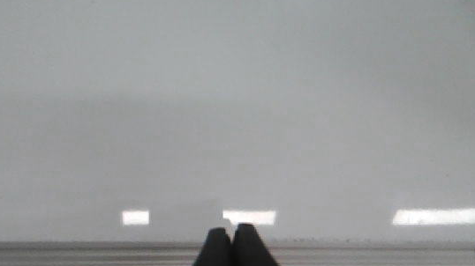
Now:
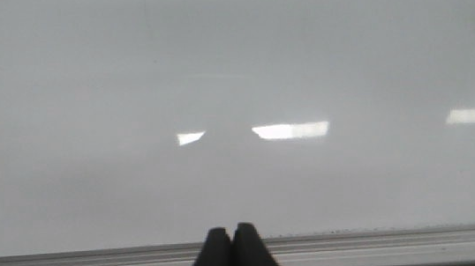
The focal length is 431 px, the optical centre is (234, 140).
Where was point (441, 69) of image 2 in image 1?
[422, 54]
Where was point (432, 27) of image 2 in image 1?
[412, 8]
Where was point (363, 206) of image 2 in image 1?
[332, 211]
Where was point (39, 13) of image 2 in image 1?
out of view
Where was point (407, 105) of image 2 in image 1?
[385, 91]
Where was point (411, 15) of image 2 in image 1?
out of view
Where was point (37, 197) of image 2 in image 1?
out of view
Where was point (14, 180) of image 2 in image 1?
out of view
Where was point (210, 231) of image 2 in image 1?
on the gripper
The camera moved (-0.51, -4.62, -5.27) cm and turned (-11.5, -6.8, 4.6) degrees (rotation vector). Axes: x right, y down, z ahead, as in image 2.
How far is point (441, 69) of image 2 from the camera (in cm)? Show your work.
Match in image 1: (422, 54)
Lens distortion: small
Without the rotation = (422, 54) rotated by (11.5, 6.8, -4.6) degrees = (490, -70)
Parallax in y = -70 - 69 = -139 px
Pixels from centre = -70 - 140 = -210 px
Depth = (focal length * move down - pixels from centre * move ahead) / parallax = (431 * (-4.62) - (-210) * (-5.27)) / (-139) = (-1991.22 - 1106.7) / (-139) = -3097.92 / (-139) = 22.3 cm
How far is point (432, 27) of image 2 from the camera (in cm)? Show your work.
Match in image 1: (412, 8)
Lens distortion: small
Without the rotation = (412, 8) rotated by (11.5, 6.8, -4.6) degrees = (479, -125)
Parallax in y = -125 - 27 = -152 px
Pixels from centre = -125 - 140 = -265 px
Depth = (focal length * move down - pixels from centre * move ahead) / parallax = (431 * (-4.62) - (-265) * (-5.27)) / (-152) = (-1991.22 - 1396.55) / (-152) = -3387.77 / (-152) = 22.3 cm
